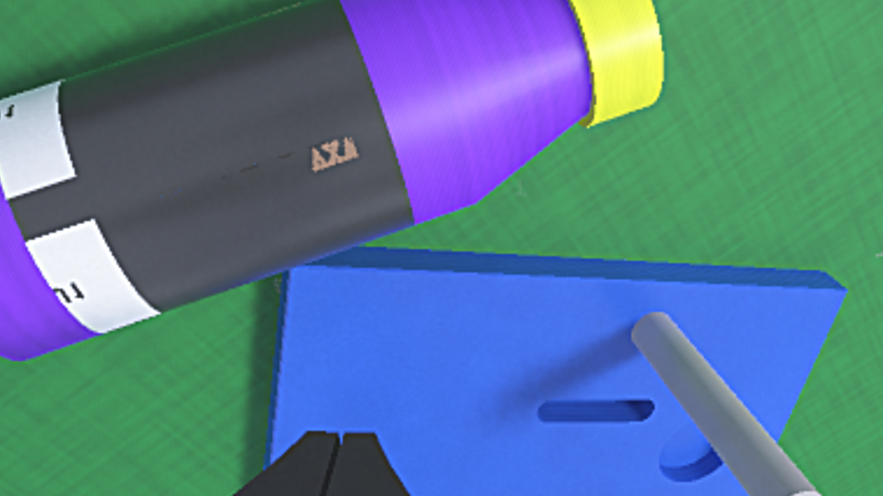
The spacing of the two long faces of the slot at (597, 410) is 0.3 inches.
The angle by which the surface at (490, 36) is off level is 43°.
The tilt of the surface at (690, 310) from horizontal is 0°.
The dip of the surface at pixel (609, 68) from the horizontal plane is 1°.
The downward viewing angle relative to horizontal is 59°.
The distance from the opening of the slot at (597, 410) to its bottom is 0.4 inches.
